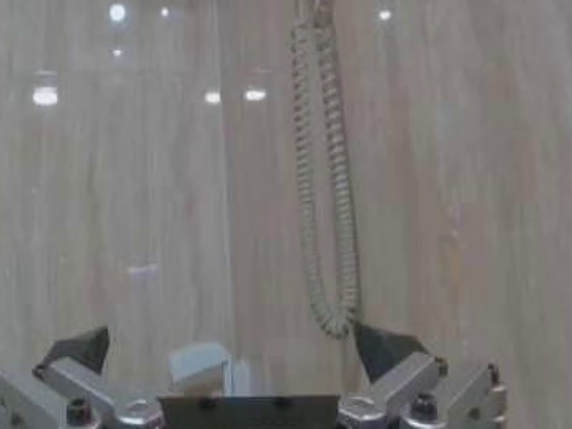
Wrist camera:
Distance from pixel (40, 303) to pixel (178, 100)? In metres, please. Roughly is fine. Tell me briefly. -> Best guess: 0.44 meters.
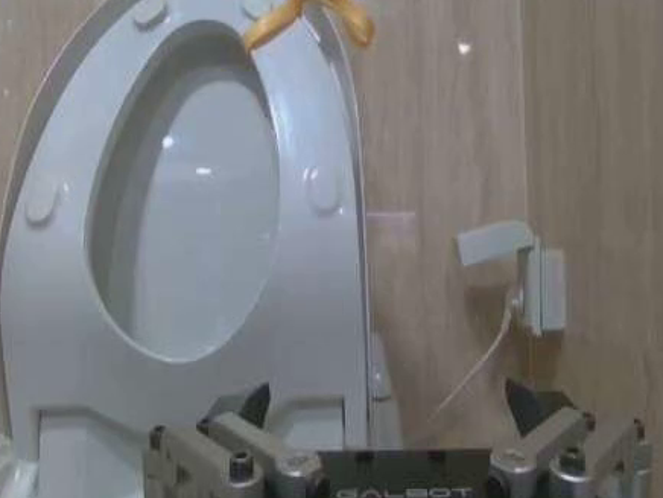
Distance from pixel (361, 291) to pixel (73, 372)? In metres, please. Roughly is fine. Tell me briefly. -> Best guess: 0.30 meters.
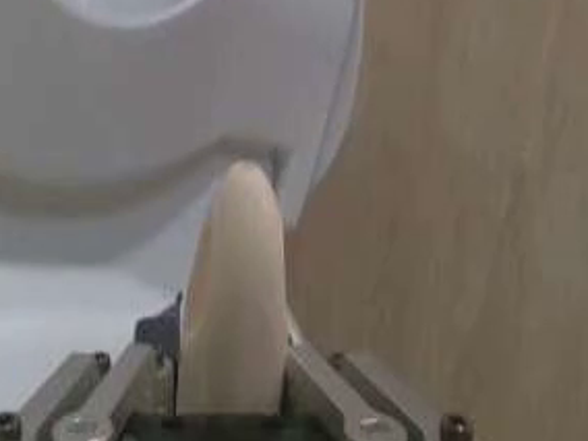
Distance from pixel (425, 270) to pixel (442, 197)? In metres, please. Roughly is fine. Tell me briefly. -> Best guess: 0.06 meters.
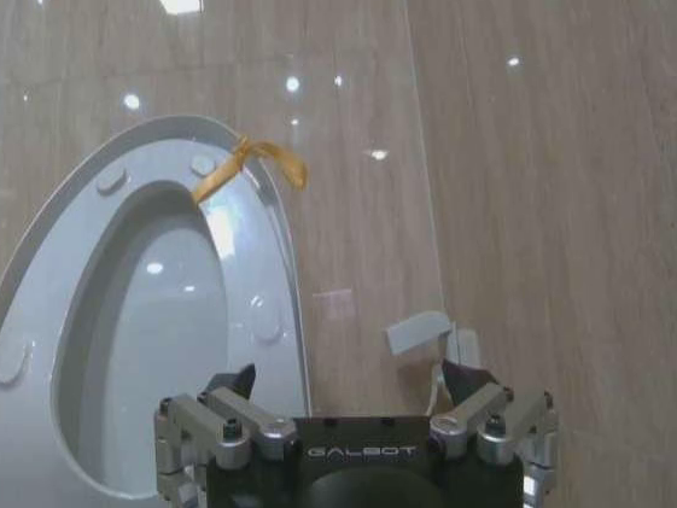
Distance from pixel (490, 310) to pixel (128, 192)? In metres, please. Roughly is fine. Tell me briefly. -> Best guess: 0.53 meters.
